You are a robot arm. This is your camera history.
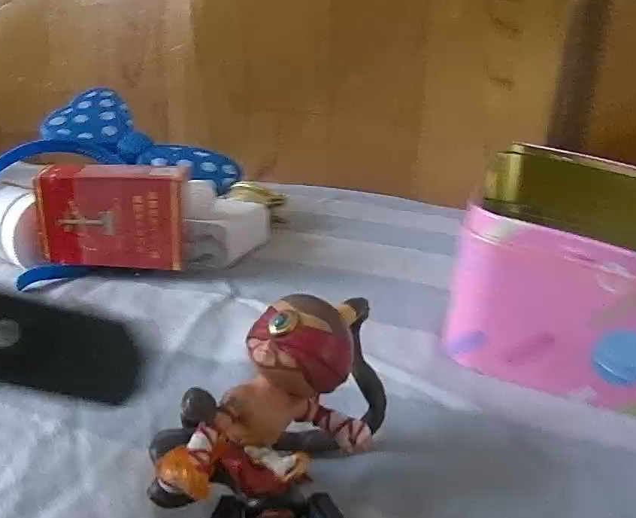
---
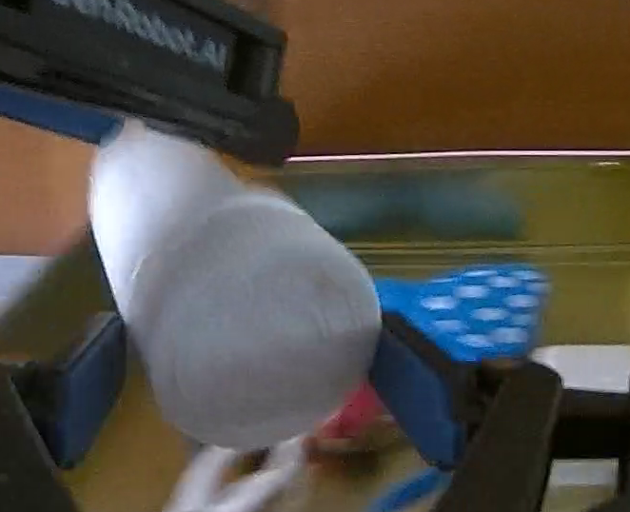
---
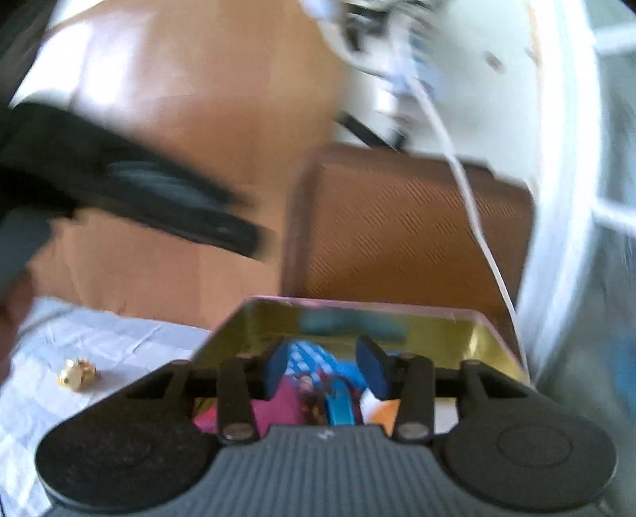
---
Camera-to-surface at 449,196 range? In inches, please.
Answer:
13.2 in
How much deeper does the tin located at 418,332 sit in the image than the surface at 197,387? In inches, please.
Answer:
9.9 in
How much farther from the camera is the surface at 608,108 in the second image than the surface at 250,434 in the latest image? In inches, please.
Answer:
14.5 in
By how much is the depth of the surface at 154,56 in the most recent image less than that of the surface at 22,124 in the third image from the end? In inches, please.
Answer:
14.8 in
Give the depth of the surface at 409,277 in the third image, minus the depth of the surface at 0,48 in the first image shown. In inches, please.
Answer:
-9.0 in
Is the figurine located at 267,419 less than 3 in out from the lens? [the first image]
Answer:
No
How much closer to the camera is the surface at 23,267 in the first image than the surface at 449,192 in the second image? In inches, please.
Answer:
2.9 in
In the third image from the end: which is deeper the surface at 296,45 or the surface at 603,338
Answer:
The surface at 296,45
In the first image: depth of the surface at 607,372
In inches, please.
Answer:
8.3 in
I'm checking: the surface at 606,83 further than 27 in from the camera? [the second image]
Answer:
No
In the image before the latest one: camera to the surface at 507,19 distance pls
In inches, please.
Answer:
15.5 in
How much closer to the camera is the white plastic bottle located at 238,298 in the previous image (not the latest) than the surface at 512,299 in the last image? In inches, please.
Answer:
11.1 in
